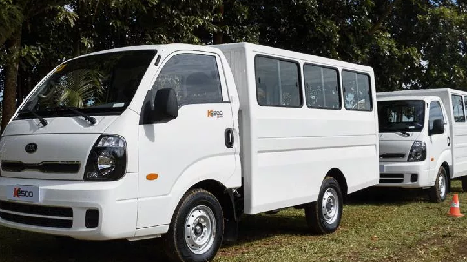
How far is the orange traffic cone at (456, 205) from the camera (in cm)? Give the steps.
Edges: (453, 194), (459, 217)
Actual size ≈ 40.5 cm
Apparent size = √((459 − 453)² + (217 − 194)²) = 24 px
Focal length ≈ 570 px
Depth = focal length × actual size / apparent size = 570 × 40.5 / 24 = 961.9 cm
